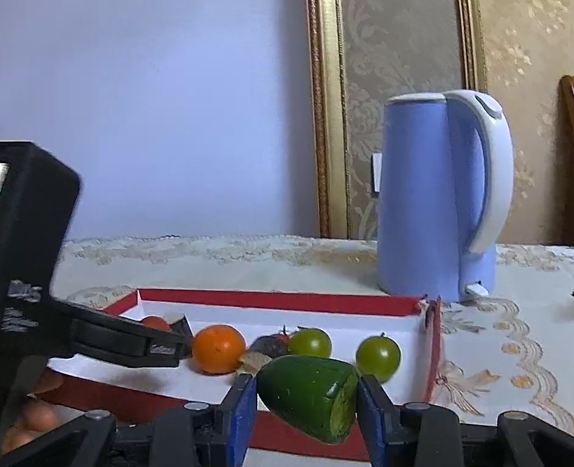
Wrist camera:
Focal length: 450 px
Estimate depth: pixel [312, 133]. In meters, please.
1.117
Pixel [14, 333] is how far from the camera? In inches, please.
5.7
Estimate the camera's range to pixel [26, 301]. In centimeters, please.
15.0
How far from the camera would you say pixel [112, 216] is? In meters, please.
1.217
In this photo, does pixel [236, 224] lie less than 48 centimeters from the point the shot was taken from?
No
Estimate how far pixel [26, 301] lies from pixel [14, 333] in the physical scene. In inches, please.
0.5
